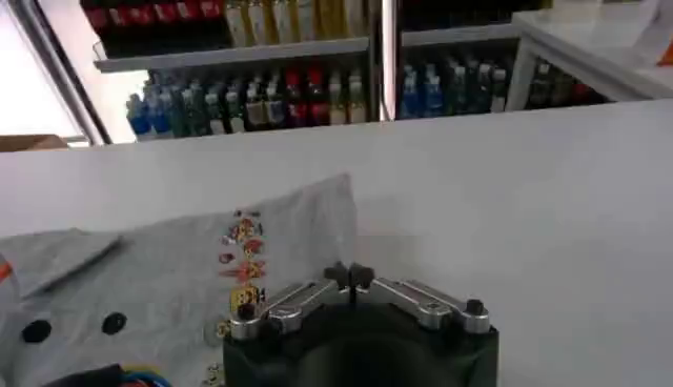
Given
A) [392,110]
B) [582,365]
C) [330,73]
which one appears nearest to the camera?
[582,365]

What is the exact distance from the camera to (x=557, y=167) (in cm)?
34.5

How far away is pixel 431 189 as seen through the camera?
332mm

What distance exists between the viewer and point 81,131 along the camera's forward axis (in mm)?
1962

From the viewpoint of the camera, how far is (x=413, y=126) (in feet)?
1.428

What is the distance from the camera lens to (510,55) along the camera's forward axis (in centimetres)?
124.2

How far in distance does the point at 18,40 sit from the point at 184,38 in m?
1.273

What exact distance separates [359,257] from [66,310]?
0.205 metres

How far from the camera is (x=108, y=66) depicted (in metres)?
1.126

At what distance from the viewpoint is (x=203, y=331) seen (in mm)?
218

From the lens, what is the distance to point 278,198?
1.016 ft

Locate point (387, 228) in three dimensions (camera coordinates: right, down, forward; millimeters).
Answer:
(39, 24, 293)

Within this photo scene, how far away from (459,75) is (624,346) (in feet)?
3.551

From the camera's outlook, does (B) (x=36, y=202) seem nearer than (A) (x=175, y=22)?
Yes

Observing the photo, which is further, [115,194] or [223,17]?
[223,17]

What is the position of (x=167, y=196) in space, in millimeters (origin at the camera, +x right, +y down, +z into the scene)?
(-178, -4, 357)

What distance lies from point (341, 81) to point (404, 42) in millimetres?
267

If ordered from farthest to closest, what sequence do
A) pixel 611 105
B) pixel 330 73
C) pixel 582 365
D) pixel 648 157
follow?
1. pixel 330 73
2. pixel 611 105
3. pixel 648 157
4. pixel 582 365

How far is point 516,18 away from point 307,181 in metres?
0.836

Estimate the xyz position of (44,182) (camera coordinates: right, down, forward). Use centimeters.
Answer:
(-34.5, -2.0, 40.1)

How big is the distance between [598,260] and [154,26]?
127.2 centimetres

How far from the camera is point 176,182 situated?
378mm
